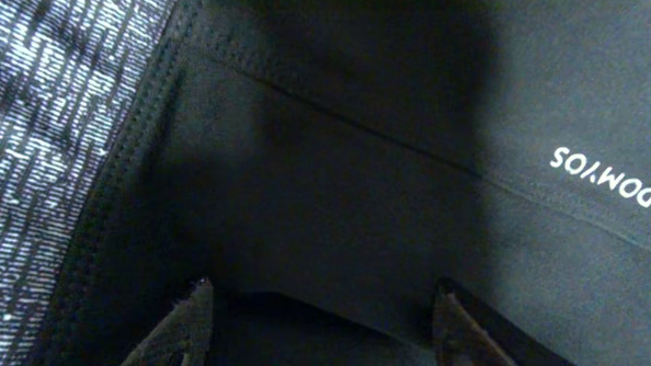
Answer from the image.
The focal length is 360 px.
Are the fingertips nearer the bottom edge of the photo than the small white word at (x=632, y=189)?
Yes.
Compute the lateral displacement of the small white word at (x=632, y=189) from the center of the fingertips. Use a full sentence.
The left/right gap between the gripper fingers and the small white word at (x=632, y=189) measures 113 millimeters right.
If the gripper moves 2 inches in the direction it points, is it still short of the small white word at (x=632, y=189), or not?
No
